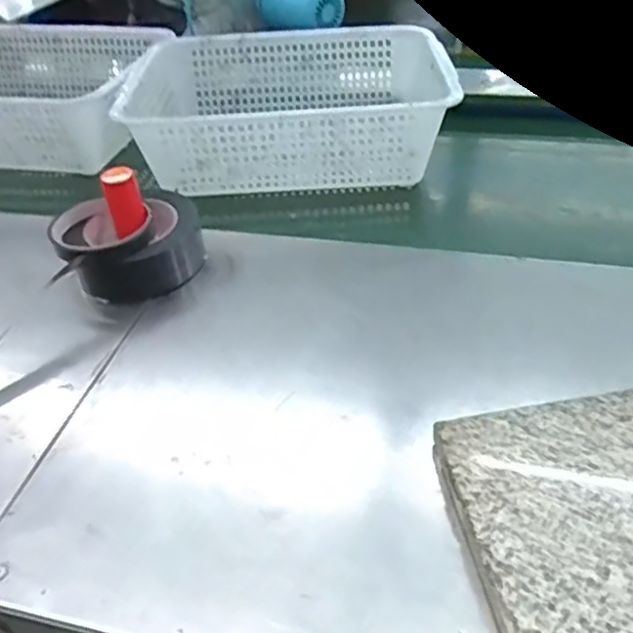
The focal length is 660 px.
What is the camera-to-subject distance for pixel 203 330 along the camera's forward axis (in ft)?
1.832

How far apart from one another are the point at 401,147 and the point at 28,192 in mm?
520

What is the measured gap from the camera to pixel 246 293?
60.0 centimetres

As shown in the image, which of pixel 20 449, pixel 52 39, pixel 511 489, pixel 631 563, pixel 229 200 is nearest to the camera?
pixel 631 563

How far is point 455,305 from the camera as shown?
561 mm

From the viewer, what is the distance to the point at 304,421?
18.89 inches

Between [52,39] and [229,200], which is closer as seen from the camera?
[229,200]

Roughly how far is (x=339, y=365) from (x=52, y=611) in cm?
25.7

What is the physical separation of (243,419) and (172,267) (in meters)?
0.194

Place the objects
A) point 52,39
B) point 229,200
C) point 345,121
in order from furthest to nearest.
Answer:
point 52,39 → point 229,200 → point 345,121

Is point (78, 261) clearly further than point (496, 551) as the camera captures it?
Yes

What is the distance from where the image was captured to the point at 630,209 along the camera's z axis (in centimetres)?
73.8

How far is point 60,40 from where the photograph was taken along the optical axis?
1057 millimetres

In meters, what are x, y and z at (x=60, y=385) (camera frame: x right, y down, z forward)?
(-0.209, 0.056, 0.538)

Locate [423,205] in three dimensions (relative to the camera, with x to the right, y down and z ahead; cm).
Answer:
(13.0, -13.5, 80.2)

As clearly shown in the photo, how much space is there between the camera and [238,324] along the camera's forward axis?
562 millimetres

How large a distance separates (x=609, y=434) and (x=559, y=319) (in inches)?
5.19

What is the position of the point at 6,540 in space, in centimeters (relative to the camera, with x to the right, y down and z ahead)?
(-20.1, 14.6, 42.9)

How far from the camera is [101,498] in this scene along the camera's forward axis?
0.448m

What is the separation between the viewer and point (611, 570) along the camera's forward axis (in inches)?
14.23

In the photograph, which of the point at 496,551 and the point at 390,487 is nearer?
the point at 496,551

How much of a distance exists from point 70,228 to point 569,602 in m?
0.513

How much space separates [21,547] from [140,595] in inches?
3.57
